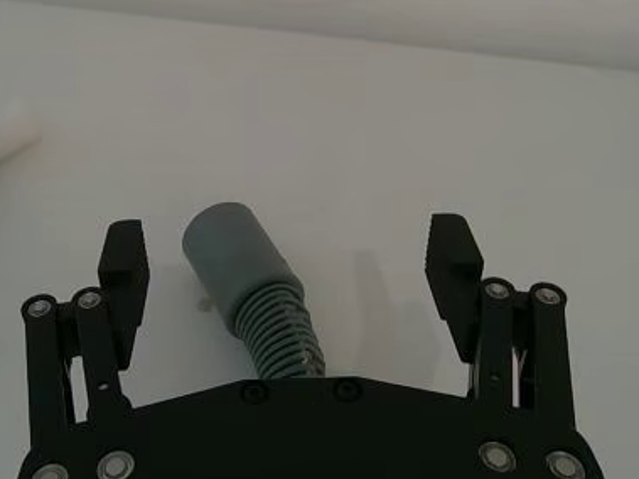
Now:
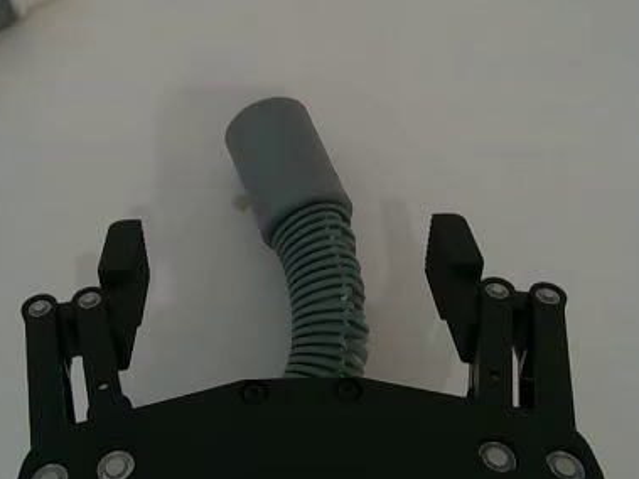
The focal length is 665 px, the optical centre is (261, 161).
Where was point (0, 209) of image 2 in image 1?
out of view
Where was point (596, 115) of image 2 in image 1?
[501, 189]
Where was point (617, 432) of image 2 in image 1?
hidden
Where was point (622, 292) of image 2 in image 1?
hidden
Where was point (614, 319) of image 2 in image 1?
hidden
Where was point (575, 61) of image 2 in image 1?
[476, 148]
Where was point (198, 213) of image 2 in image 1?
[165, 320]
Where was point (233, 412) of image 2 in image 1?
on the gripper
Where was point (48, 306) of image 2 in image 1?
on the gripper
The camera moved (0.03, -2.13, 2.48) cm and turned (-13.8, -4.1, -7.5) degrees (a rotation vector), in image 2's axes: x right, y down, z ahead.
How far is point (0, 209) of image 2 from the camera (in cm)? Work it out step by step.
In image 1: out of view, so can't triangulate
Depth ≈ 20.9 cm
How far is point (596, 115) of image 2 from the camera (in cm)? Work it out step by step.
In image 1: (501, 189)
Lens distortion: small
Without the rotation = (501, 189) rotated by (13.8, 4.1, 7.5) degrees = (565, 62)
Shift in y = 62 − 115 = -53 px
Pixels from centre = 62 − 161 = -99 px
Depth = (focal length × move down − pixels from centre × move ahead) / shift = (665 × (-2.13) − (-99) × 2.48) / (-53) = (-1416.45 − (-245.52)) / (-53) = -1170.93 / (-53) = 22.1 cm
